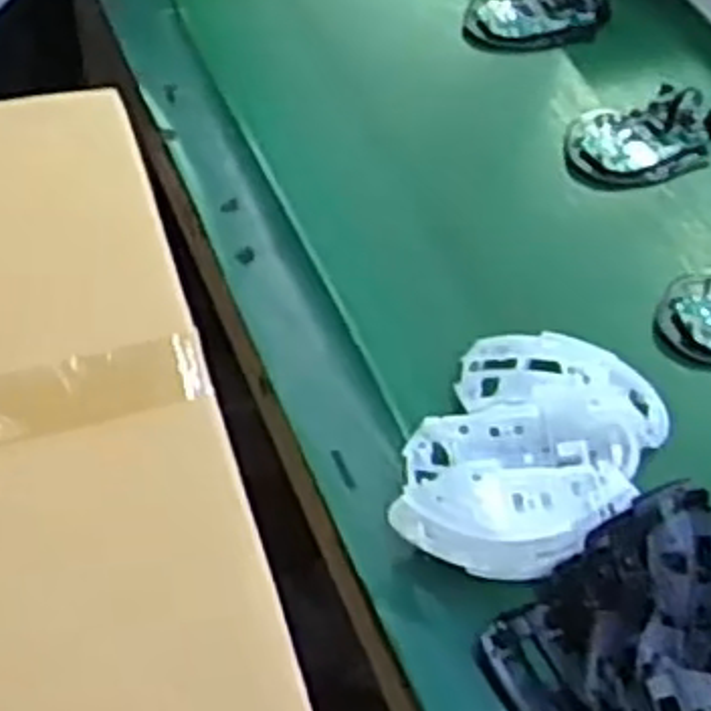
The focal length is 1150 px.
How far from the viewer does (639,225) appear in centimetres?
75.1

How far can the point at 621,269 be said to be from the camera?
2.388 ft

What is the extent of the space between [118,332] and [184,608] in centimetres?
16.1

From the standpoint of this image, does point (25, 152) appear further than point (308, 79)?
No

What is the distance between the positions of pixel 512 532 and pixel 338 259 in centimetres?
28.7

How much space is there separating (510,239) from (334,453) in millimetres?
222

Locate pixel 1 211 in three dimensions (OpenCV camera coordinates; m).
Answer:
(-0.198, -0.081, 0.643)

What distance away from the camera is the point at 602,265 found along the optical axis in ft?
2.406

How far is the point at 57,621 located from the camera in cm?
49.2

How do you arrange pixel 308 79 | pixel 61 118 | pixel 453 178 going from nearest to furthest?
1. pixel 61 118
2. pixel 453 178
3. pixel 308 79

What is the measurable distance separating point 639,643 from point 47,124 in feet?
1.466

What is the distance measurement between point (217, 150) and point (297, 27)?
198 millimetres

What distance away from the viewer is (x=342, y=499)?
0.587 meters

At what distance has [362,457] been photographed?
0.598 m

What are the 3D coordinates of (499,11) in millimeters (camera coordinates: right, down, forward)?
(113, -269, 894)

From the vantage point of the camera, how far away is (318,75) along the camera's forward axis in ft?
2.814

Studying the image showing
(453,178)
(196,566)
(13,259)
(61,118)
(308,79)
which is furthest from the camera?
(308,79)

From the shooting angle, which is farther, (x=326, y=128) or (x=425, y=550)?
(x=326, y=128)

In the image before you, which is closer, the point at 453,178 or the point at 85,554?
the point at 85,554

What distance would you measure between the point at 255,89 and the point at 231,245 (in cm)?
19.1

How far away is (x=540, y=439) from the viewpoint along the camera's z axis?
23.52 inches

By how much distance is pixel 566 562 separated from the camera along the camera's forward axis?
54.9 centimetres

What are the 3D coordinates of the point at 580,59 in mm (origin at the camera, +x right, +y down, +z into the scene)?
(174, -228, 882)
